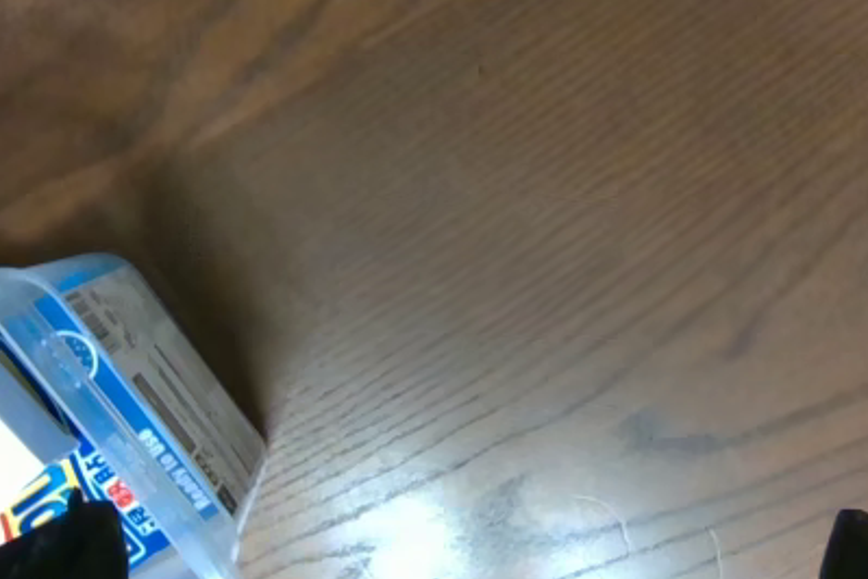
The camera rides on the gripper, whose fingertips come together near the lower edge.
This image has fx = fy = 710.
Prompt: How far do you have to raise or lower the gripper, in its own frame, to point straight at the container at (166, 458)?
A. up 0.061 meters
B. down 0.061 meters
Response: B.

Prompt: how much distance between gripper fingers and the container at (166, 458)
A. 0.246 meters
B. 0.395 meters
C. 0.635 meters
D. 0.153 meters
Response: D.

